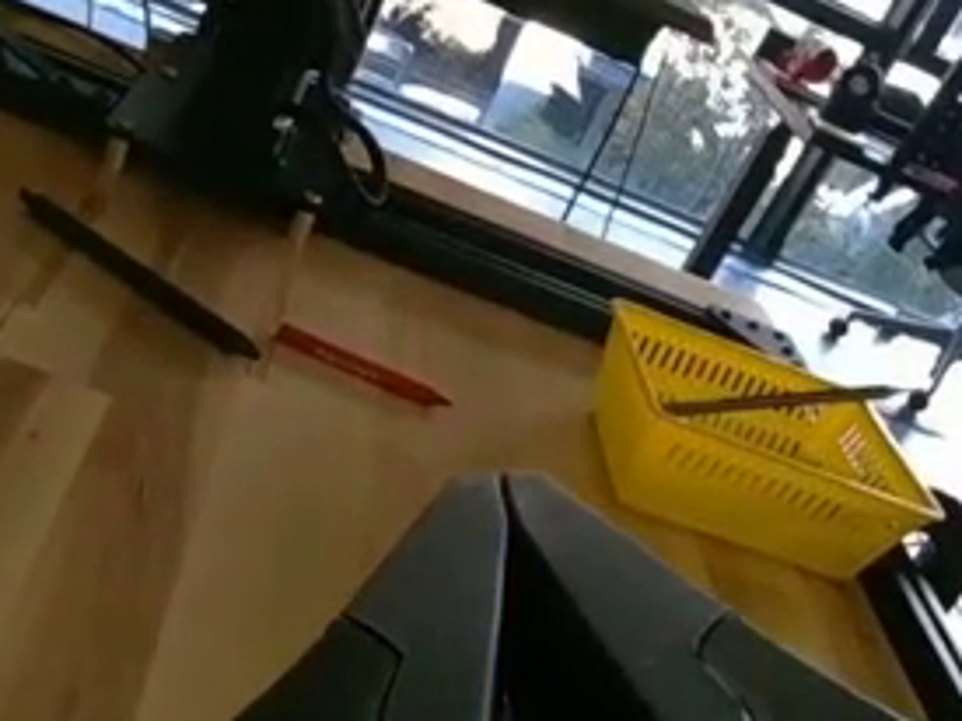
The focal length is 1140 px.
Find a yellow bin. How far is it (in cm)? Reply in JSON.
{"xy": [788, 481], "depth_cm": 50.4}
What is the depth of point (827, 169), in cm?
345.5
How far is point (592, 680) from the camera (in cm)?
7.1
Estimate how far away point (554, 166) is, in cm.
361.2
